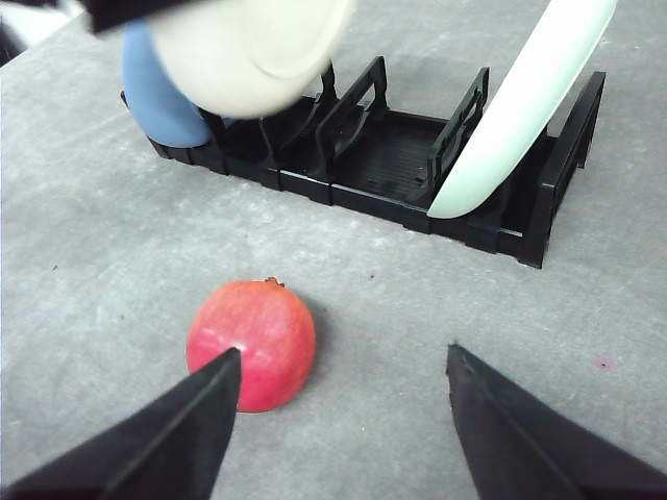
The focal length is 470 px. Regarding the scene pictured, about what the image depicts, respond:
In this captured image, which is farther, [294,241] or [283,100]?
[294,241]

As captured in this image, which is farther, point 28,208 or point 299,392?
point 28,208

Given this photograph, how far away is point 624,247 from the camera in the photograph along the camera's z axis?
324 mm

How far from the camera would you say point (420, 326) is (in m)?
0.319

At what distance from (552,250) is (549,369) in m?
0.090

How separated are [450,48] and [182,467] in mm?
526

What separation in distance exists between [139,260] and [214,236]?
0.229 feet

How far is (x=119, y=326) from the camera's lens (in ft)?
1.236

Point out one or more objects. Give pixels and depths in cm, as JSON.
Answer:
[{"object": "white plate", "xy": [251, 53], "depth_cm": 27.4}, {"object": "pomegranate", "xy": [252, 345], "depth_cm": 26.3}]

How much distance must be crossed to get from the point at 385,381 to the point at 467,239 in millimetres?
122

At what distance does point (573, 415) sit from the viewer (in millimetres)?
266

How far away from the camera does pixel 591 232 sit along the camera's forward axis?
336 mm

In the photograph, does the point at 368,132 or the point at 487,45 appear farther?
the point at 487,45

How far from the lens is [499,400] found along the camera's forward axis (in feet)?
0.306

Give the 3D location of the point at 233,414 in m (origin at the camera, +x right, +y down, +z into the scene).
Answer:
(-0.026, 0.040, 0.115)

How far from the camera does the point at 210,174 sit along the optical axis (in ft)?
1.548

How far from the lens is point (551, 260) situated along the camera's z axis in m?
0.329

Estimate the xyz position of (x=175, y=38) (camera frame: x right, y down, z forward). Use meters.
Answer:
(-0.092, -0.116, 0.261)
